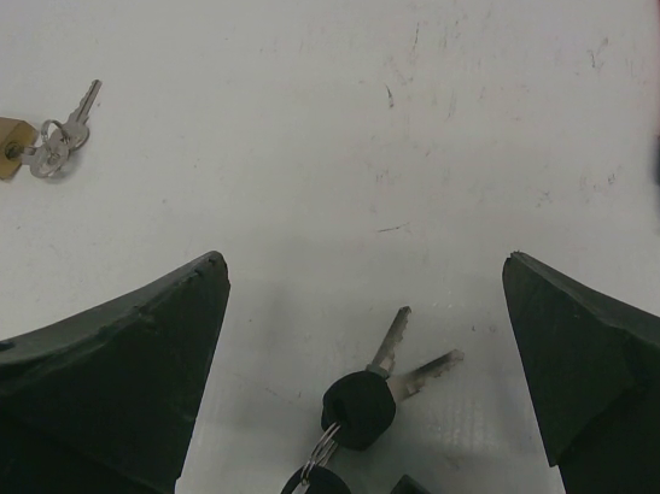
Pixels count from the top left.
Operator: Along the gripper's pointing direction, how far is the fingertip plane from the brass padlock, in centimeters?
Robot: 8.3 cm.
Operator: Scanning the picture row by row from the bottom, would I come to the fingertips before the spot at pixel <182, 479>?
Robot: No.
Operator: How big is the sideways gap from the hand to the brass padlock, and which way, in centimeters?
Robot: 17.0 cm to the left.
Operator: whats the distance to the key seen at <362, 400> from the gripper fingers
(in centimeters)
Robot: 4.9 cm.
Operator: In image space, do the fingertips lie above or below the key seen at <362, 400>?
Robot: Above.
